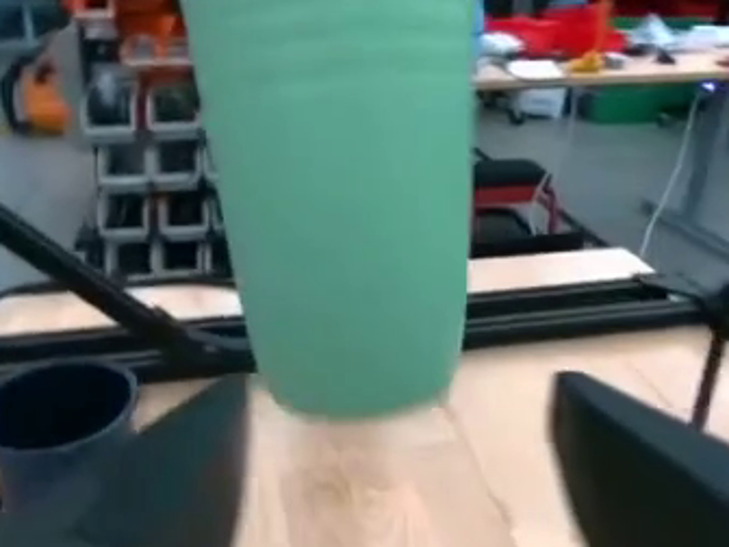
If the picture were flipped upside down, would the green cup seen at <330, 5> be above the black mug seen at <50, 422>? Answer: No.
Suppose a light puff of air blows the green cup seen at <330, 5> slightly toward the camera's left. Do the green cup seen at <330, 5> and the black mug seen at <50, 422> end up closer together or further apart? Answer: Closer together.
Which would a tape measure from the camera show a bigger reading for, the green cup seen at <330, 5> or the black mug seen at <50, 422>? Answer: The black mug.
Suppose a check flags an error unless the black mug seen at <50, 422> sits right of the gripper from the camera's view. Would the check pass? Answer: No.
